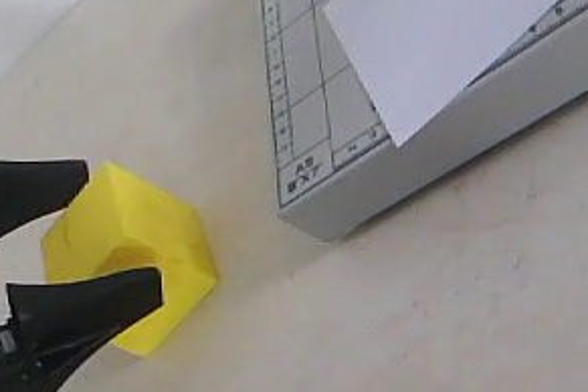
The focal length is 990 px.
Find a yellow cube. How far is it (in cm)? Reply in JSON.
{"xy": [124, 223], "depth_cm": 46.9}
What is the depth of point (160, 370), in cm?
50.2
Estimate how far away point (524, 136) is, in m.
0.38
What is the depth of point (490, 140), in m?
0.38
